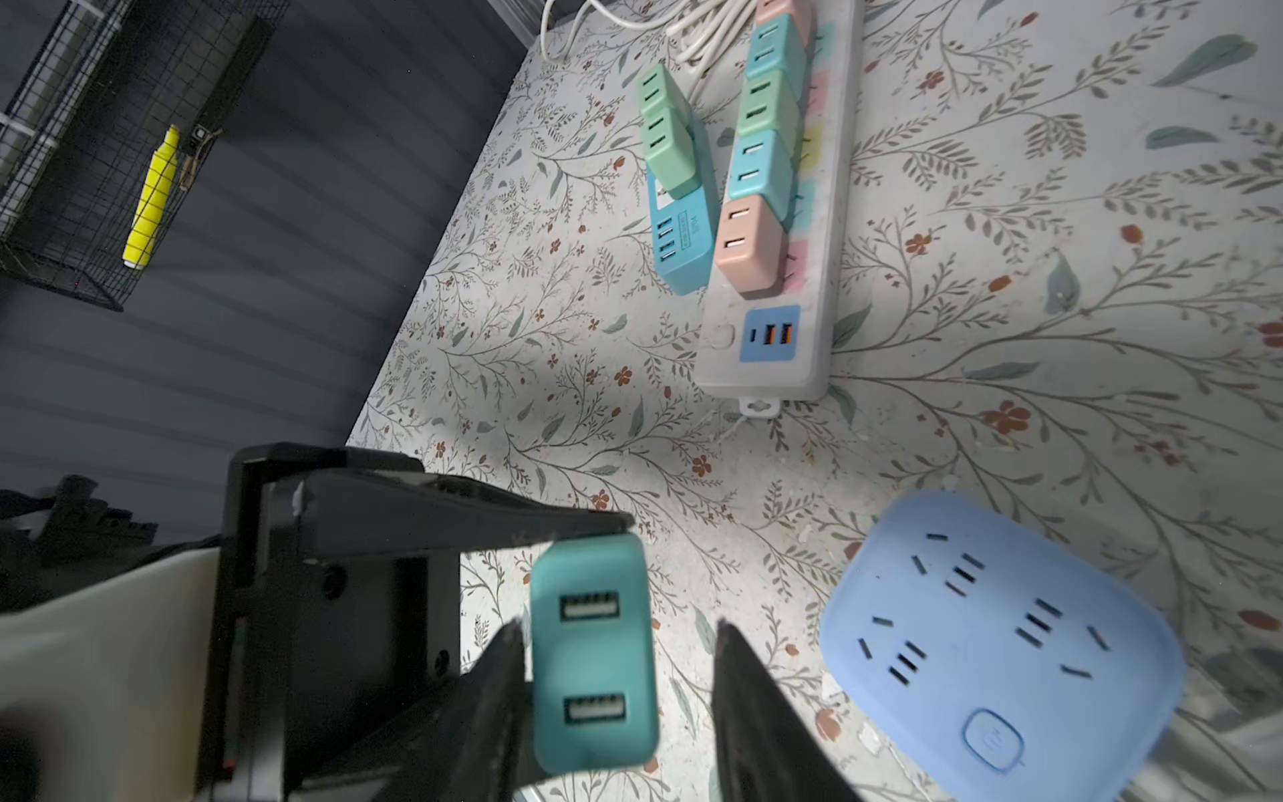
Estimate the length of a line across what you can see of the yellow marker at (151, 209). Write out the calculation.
Physical span ~ 12.4 cm
Opposite edges: (133, 269), (176, 127)
Span in the image = sqrt((176 - 133)**2 + (269 - 127)**2) = 148 px
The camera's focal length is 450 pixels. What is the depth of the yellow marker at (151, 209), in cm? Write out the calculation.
Depth = focal length * physical span / span in the image = 450 * 12.4 / 148 = 37.7 cm
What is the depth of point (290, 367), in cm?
63.0
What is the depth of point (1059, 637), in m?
0.17
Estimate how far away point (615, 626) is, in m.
0.10
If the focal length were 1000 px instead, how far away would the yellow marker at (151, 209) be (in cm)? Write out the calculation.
Depth = focal length * physical span / span in the image = 1000 * 12.4 / 148 = 83.8 cm
